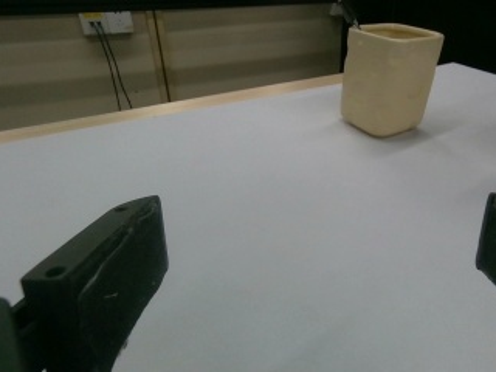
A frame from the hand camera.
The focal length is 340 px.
If arms enter from the left and right edges of the photo and the nearer arm always does the grasp, should the right arm take the cup?
yes

Which thirds line would the cup have to cross the centre of the frame to reach: left or right?
left

